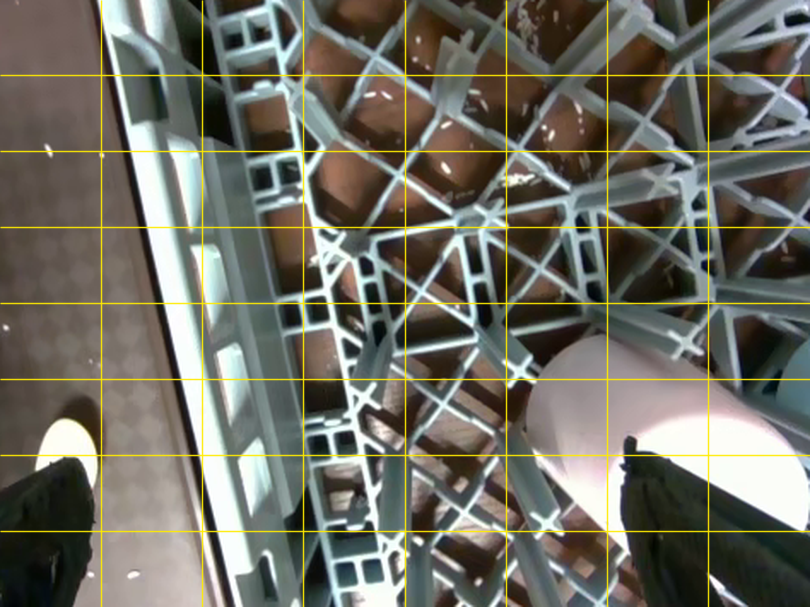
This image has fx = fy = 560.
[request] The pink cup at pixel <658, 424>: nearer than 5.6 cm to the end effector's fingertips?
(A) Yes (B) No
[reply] B
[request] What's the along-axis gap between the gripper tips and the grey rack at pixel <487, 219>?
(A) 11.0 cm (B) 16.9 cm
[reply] B
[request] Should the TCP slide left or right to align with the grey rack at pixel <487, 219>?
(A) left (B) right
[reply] B
